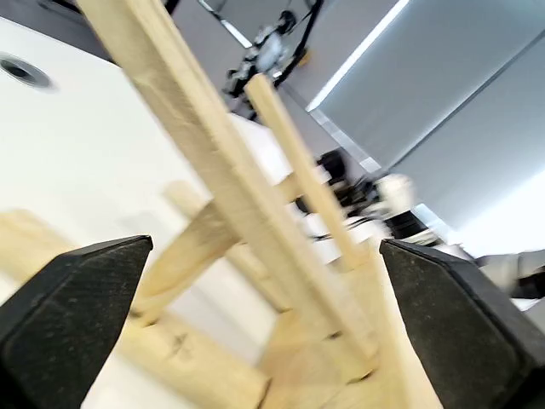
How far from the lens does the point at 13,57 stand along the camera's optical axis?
30.3cm

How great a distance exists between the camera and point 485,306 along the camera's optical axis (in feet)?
0.177

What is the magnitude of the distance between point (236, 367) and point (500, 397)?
0.191m

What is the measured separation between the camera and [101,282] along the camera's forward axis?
71 mm

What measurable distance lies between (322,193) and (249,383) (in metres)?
0.197

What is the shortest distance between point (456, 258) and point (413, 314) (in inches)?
0.80

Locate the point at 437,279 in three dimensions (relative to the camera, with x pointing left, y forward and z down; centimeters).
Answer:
(-4.3, 6.7, 1.5)

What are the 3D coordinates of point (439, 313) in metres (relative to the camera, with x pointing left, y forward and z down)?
(-0.042, 0.066, 0.023)

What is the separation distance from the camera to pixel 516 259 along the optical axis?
0.390 m

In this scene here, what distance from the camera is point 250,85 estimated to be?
10.91 inches

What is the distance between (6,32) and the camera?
320mm

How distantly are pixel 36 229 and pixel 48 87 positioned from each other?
249 millimetres

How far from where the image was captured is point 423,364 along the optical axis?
0.071 m

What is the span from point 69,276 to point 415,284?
0.091 metres

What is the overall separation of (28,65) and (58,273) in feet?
1.366

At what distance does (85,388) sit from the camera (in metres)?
0.065

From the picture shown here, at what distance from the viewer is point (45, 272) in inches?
2.40

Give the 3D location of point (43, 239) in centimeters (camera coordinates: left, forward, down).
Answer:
(15.6, 17.6, 1.1)
